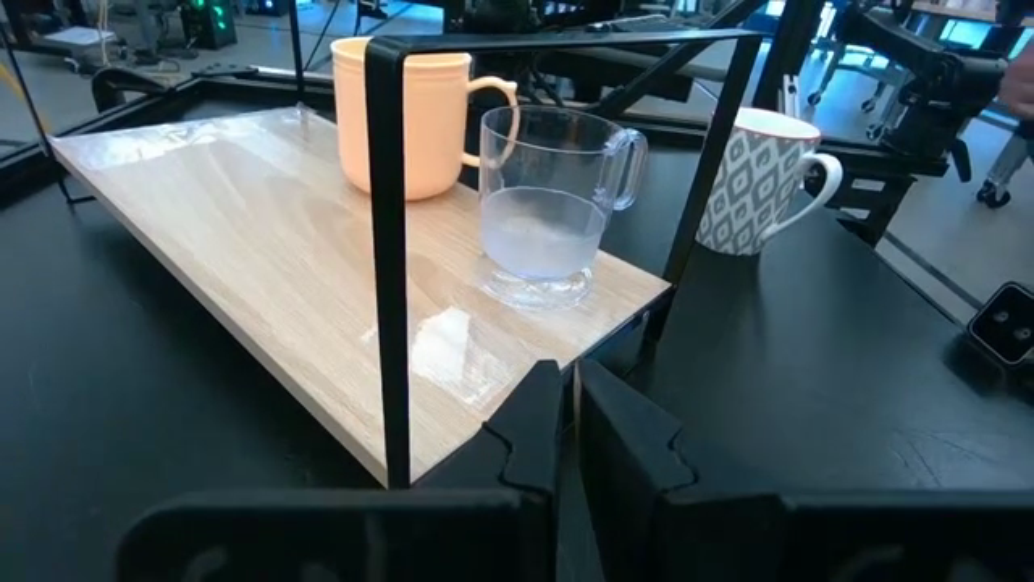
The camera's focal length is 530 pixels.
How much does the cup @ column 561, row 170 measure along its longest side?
approximately 10.9 cm

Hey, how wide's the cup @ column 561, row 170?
approximately 7.3 cm

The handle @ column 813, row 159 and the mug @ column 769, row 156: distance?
approximately 3.4 cm

